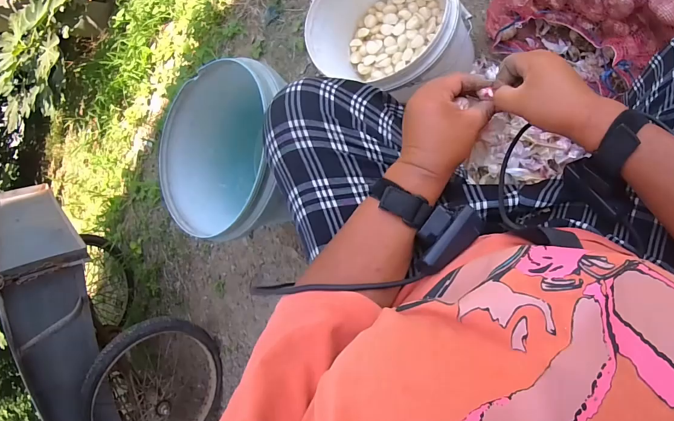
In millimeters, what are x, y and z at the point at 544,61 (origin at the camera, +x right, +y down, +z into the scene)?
(169, -137, 268)

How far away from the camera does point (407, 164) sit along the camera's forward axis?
329mm

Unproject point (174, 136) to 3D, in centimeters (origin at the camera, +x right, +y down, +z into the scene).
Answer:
(-32.2, -14.6, 66.9)

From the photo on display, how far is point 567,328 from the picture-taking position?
171 mm

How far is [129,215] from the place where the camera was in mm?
1399

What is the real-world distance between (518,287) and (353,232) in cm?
16.7

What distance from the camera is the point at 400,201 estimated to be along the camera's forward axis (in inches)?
12.31

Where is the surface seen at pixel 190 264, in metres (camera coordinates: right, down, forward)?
(-0.504, 0.163, 1.190)

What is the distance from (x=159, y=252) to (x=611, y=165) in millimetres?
1408

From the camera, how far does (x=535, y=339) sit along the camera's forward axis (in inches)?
7.09

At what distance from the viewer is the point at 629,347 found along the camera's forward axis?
126 mm

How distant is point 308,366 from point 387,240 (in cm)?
12.7

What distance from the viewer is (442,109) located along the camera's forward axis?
12.22 inches

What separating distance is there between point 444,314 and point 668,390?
0.143 m

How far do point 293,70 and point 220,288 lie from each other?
662mm

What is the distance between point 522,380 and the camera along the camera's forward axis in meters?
0.170

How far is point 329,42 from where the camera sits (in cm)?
64.1
